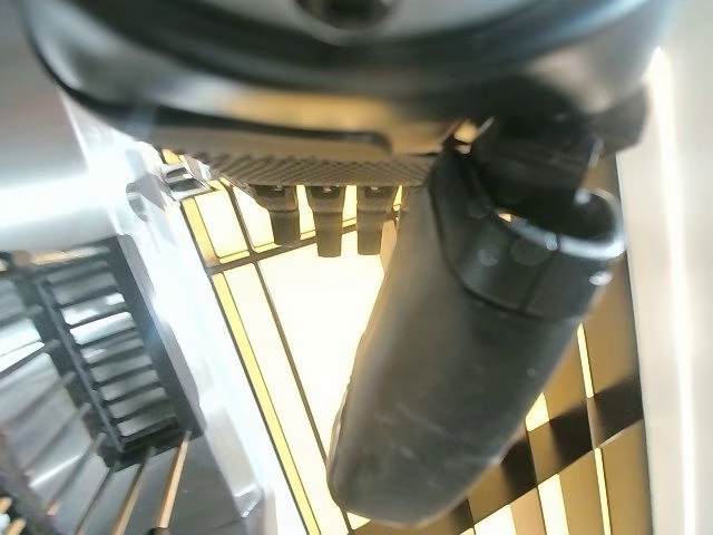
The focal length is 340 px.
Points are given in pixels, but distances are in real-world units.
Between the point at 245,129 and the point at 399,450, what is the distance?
0.066 m

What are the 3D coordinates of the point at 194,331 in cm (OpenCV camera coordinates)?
(-18.9, 5.5, 36.8)

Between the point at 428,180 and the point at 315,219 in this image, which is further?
the point at 315,219

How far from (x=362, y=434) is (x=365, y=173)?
0.189 ft

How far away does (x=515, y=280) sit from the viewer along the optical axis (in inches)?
1.91

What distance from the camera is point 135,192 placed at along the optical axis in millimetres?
336

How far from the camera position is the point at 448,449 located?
0.065 metres

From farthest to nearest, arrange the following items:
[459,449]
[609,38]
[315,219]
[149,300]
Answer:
[149,300] → [315,219] → [459,449] → [609,38]

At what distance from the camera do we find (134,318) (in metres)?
0.320

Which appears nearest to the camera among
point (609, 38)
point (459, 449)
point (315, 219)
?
point (609, 38)

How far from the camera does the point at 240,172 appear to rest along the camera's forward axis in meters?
0.082

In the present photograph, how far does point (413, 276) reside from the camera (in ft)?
0.185

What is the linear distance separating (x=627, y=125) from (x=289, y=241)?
122 millimetres

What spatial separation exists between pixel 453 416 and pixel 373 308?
0.025 m

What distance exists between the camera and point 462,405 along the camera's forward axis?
0.060 meters

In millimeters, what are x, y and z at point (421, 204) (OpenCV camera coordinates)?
(8, -12, 56)

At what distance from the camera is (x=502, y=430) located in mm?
61

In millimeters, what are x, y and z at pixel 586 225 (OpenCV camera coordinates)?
(33, -8, 52)

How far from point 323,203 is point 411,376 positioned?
0.081 meters

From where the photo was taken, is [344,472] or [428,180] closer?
[428,180]

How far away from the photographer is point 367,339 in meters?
0.068
